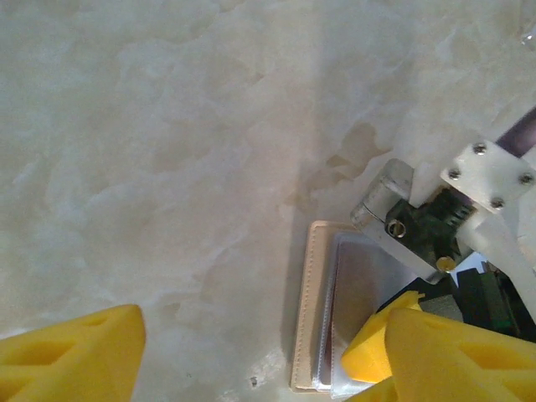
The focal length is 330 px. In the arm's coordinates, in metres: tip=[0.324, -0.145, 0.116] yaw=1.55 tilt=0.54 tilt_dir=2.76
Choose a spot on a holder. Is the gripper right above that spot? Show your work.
Holder: pixel (311, 311)
Where the gripper would land: (229, 270)
Offset right in the image ~ 0.052 m
Offset up in the image ~ -0.026 m
Image right, in the arm's axes = (cos(yaw), sin(yaw)) = (cos(1.55), sin(1.55)) = (0.021, 1.000)
Image up, in the arm's axes = (-sin(yaw), cos(yaw)) = (-1.000, 0.021)
Move = offset right * image right + offset up * image up = 0.052 * (0.021, 1.000) + (-0.026) * (-1.000, 0.021) = (0.027, 0.051) m
Goal = tip + move = (0.324, -0.145) + (0.027, 0.051) = (0.351, -0.094) m
Length of the move = sqrt(0.027**2 + 0.051**2) = 0.058 m
Lined up (within 0.02 m)? 0.058 >= 0.02, so no
